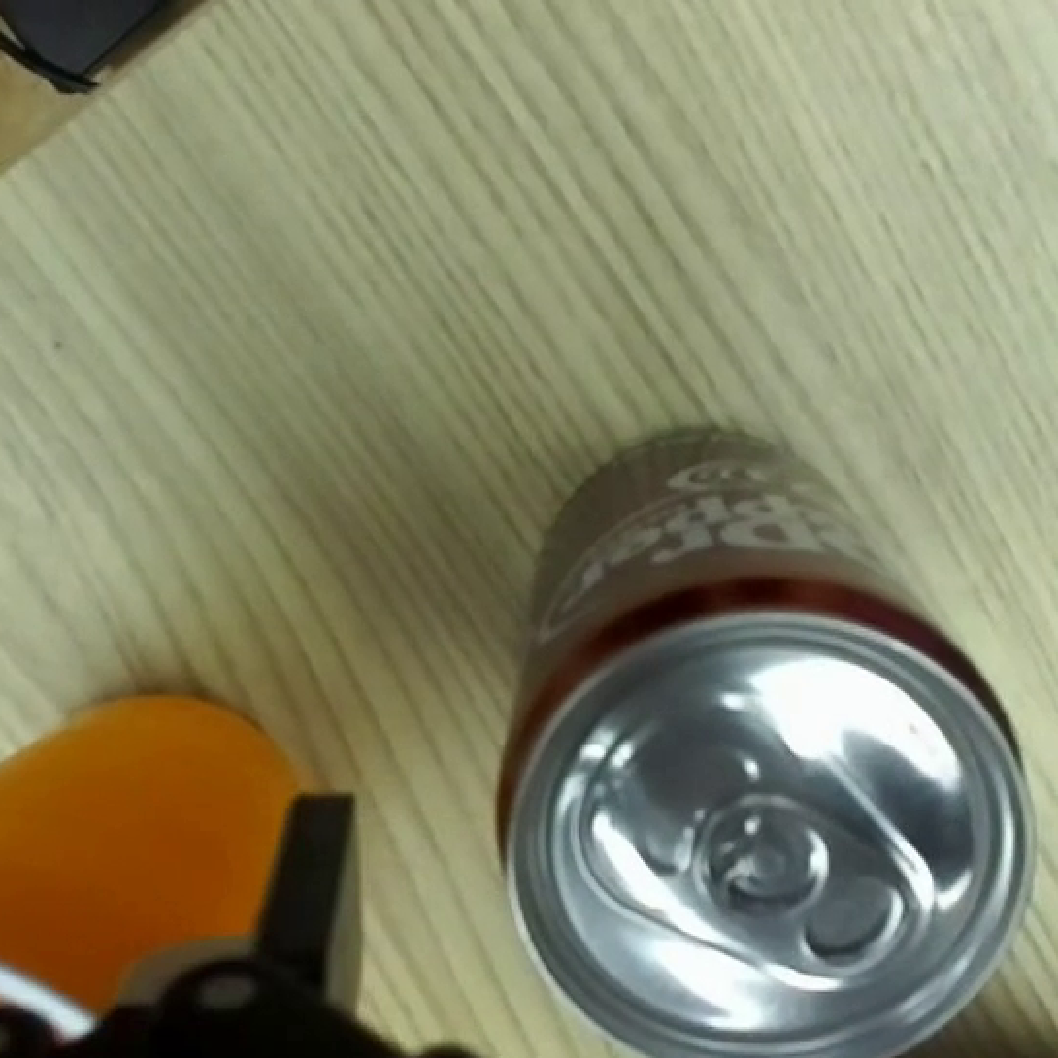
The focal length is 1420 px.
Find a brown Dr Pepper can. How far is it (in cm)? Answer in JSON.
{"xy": [765, 798], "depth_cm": 14.4}
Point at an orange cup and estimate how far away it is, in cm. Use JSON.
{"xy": [84, 860], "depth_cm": 17.8}
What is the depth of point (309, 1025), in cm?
10.8
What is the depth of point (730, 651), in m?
0.14
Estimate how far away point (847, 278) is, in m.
0.23
